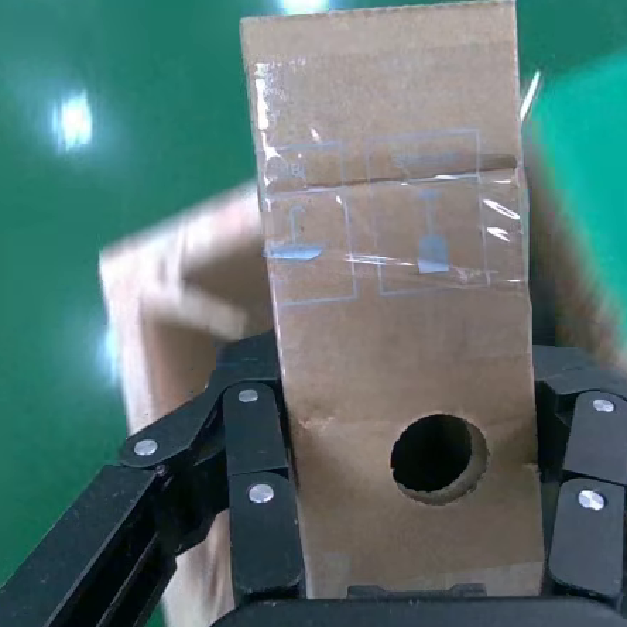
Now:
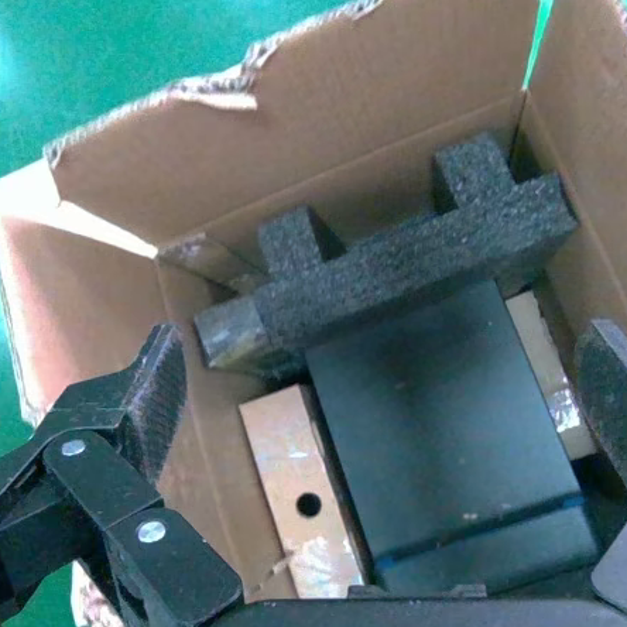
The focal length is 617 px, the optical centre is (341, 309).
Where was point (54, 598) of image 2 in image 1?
hidden
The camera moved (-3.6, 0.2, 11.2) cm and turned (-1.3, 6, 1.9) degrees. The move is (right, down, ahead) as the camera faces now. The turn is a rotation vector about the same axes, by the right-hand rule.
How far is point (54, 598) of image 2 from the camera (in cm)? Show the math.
Match in image 1: hidden, so can't triangulate
Depth by eye ≈ 47.4 cm
